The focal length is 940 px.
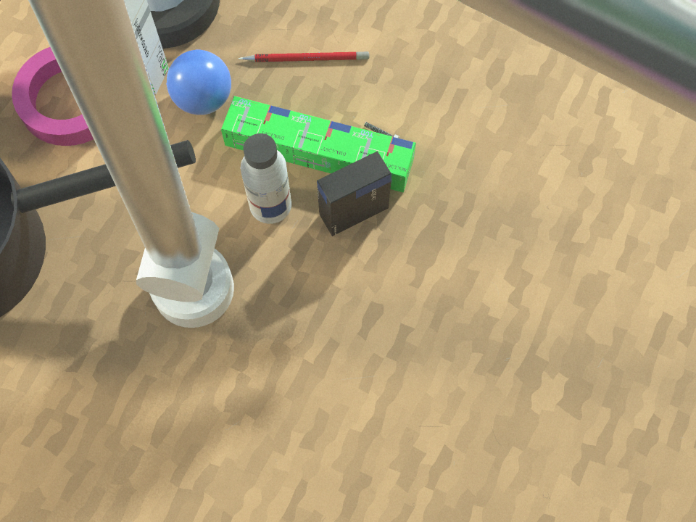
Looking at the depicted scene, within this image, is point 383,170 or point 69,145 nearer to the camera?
point 383,170

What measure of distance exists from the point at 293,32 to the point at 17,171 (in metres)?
0.33

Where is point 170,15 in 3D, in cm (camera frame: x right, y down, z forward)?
(-19.0, -26.3, 100.4)

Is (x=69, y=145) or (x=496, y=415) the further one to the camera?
(x=69, y=145)

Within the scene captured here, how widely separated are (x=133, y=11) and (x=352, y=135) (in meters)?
0.24

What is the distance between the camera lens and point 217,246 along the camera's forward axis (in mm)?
945

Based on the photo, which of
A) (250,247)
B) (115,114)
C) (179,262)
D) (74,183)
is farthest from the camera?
(250,247)

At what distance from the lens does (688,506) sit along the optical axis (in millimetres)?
852

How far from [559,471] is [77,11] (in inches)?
23.85

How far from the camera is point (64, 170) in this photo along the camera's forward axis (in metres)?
0.98

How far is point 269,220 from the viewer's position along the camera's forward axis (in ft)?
3.10

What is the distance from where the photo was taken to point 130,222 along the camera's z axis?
3.131ft

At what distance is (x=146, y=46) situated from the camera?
3.097 feet

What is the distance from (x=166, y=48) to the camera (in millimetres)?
1030

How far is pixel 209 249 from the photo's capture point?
834mm

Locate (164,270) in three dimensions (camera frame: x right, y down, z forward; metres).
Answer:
(-0.157, 0.008, 0.804)

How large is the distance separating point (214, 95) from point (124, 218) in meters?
0.16
